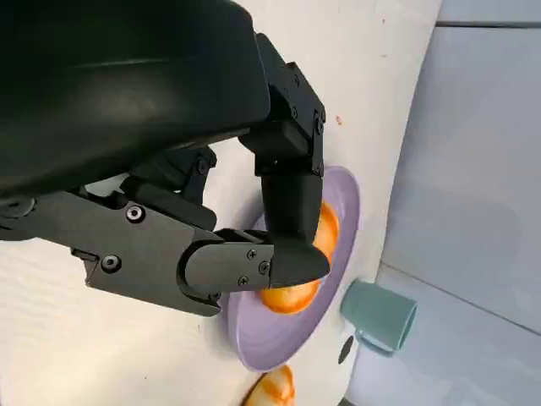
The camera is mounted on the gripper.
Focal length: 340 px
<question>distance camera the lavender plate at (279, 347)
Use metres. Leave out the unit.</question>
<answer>0.334</answer>
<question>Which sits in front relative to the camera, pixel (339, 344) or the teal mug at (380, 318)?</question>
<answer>teal mug at (380, 318)</answer>
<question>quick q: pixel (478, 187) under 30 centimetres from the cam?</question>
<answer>No.</answer>
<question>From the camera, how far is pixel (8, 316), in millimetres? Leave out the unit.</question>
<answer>134</answer>
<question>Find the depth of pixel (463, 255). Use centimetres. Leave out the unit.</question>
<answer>52.0</answer>
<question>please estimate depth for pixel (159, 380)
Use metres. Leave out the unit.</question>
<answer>0.224</answer>
